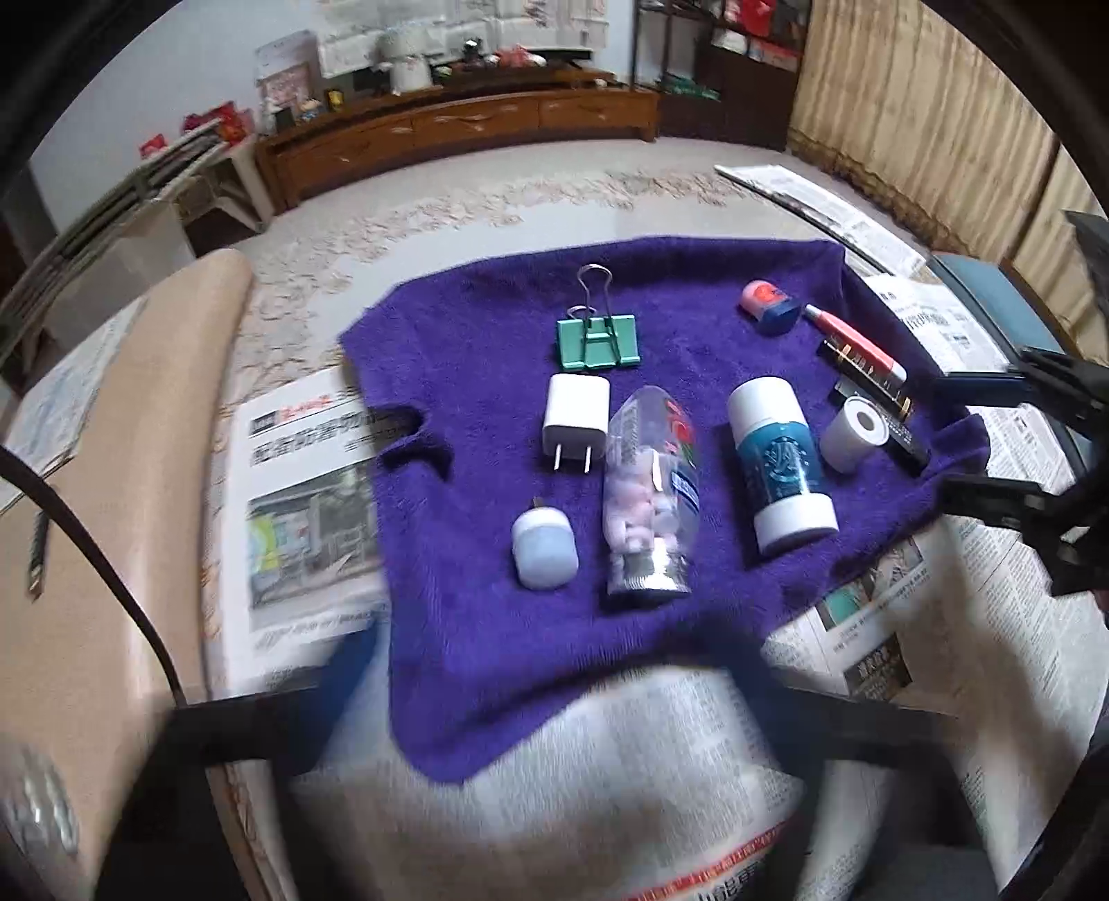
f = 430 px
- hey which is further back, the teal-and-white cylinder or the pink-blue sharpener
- The pink-blue sharpener is the farther one.
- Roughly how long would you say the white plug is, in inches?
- Around 1.5 inches, longest side.
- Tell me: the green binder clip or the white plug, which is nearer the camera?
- Should be the white plug.
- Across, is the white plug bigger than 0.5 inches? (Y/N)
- Y.
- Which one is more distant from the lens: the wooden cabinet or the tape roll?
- The wooden cabinet, I'd say.
